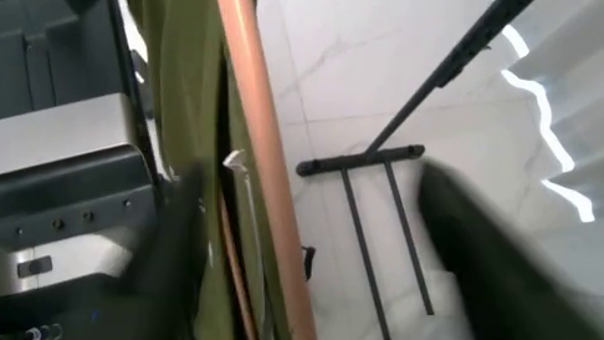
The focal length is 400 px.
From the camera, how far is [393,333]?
110.5 cm

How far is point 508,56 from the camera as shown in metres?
1.474

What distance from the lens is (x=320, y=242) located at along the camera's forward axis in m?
1.148

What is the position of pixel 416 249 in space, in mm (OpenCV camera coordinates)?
(334, 233, 1188)

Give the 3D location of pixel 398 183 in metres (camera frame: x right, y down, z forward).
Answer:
(0.292, 0.042, 1.247)

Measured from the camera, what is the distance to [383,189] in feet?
4.043

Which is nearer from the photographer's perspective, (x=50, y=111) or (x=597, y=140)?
(x=50, y=111)

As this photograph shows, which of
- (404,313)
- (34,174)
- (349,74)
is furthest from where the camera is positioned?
(349,74)

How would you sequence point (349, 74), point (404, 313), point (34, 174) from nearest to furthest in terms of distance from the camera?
point (34, 174) < point (404, 313) < point (349, 74)

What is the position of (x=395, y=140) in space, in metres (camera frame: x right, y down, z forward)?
(0.296, -0.094, 1.302)

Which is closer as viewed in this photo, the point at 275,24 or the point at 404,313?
the point at 404,313

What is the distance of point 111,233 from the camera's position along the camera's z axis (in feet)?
1.078

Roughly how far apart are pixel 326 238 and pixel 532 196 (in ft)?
2.294

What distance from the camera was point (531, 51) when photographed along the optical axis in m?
1.374

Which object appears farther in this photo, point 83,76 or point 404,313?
point 404,313

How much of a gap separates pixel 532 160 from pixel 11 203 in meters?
1.443

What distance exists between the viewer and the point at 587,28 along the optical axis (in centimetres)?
120.7

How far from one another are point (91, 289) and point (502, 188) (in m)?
1.284

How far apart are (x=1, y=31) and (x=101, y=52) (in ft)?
0.298

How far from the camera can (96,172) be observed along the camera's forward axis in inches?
13.27

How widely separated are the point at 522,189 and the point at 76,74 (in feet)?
4.389

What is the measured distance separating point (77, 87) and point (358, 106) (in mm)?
1039

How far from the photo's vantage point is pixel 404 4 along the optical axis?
1.468 meters
